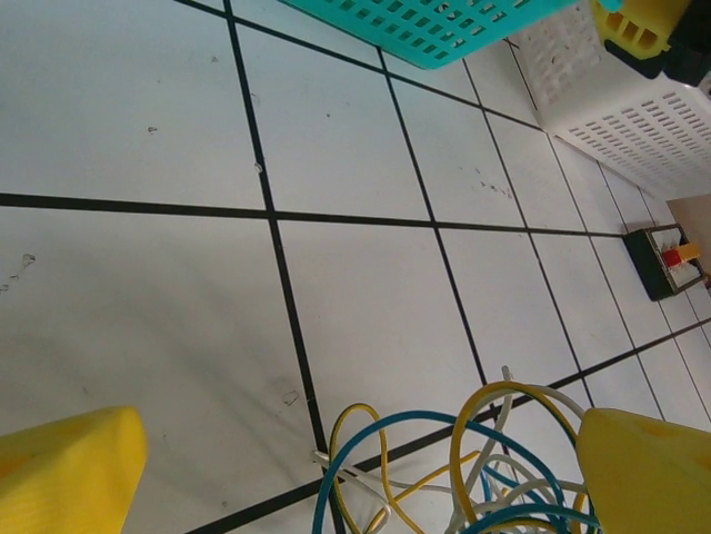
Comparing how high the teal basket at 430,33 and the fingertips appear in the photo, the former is higher.
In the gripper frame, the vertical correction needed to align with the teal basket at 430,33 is 0.08 metres up.
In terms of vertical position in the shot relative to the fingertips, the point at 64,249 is further up.
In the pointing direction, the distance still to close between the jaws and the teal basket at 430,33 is 0.22 metres.
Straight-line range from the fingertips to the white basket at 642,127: 0.42 metres.
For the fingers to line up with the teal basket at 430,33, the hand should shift 0.04 metres to the right.
